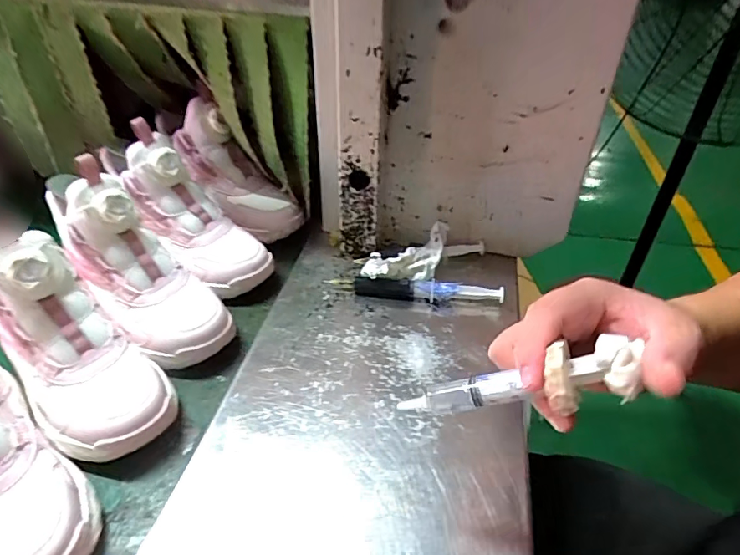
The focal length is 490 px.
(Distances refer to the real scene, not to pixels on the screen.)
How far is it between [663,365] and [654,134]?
3.904 ft

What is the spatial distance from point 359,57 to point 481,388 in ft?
0.97

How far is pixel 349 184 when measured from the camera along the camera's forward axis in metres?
0.49

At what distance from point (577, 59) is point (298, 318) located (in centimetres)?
32.4

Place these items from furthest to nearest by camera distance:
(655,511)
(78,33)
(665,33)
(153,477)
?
1. (665,33)
2. (78,33)
3. (655,511)
4. (153,477)

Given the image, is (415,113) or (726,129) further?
(726,129)

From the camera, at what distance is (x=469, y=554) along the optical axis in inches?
11.85

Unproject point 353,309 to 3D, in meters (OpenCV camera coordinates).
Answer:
(-0.017, 0.032, 0.478)

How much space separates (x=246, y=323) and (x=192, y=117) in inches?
10.18

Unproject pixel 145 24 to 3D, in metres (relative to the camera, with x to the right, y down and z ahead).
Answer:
(-0.226, -0.255, 0.489)

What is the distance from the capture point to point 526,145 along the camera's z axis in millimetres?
467

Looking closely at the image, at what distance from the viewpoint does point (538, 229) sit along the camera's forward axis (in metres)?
0.52

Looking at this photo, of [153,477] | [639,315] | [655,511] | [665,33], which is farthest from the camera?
[665,33]

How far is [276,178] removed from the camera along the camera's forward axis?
0.59 metres

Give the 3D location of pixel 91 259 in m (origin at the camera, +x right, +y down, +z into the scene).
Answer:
(-0.258, -0.017, 0.451)

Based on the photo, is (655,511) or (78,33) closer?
(655,511)

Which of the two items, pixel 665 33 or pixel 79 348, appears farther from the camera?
pixel 665 33

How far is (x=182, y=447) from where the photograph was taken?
392mm

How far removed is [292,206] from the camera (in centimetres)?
59.1

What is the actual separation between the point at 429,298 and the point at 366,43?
0.781 feet

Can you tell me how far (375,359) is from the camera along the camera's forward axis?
42.5 centimetres

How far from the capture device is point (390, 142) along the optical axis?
1.597ft

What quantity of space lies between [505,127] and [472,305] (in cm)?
17.5
